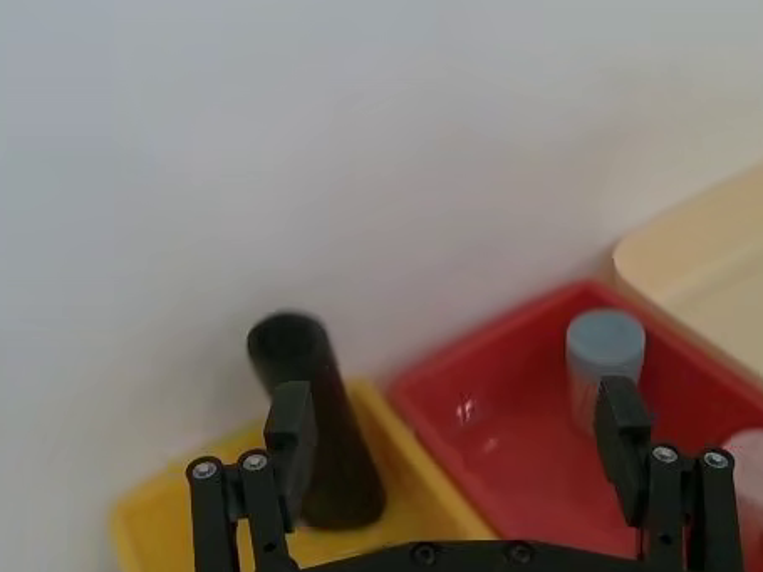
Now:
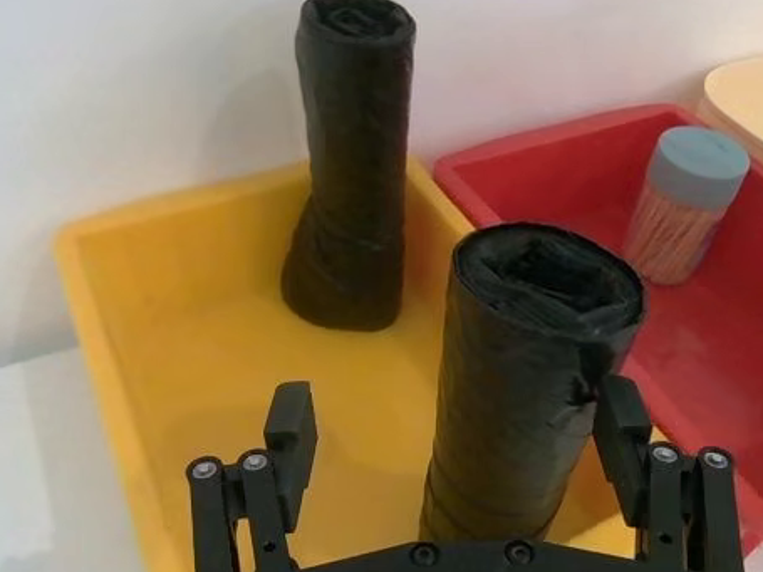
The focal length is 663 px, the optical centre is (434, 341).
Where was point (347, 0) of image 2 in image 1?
[275, 324]
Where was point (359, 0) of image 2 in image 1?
[284, 321]
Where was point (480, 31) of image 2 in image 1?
[396, 288]
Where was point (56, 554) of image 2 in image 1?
out of view
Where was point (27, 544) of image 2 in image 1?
out of view
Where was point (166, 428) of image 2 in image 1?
out of view
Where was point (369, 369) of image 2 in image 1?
hidden
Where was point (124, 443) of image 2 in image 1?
out of view
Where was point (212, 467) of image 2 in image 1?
on the gripper
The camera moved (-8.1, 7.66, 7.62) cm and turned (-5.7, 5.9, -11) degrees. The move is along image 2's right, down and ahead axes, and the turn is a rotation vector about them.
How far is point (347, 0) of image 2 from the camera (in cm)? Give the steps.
In image 1: (275, 324)
Lens distortion: small
With the camera's turn undone = (275, 324) rotated by (5.7, -5.9, 11) degrees = (212, 218)
Disparity in y = 218 - 0 = 218 px
Pixels from centre = 218 - 341 = -123 px
Depth = (focal length * move down - pixels from centre * move ahead) / disparity = (663 * 7.66 - (-123) * 7.62) / 218 = (5078.58 - (-937.26)) / 218 = 6015.84 / 218 = 27.6 cm
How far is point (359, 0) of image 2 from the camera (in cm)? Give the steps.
In image 1: (284, 321)
Lens distortion: small
With the camera's turn undone = (284, 321) rotated by (5.7, -5.9, 11) degrees = (222, 217)
Disparity in y = 217 - 0 = 217 px
Pixels from centre = 217 - 341 = -124 px
Depth = (focal length * move down - pixels from centre * move ahead) / disparity = (663 * 7.66 - (-124) * 7.62) / 217 = (5078.58 - (-944.88)) / 217 = 6023.46 / 217 = 27.8 cm
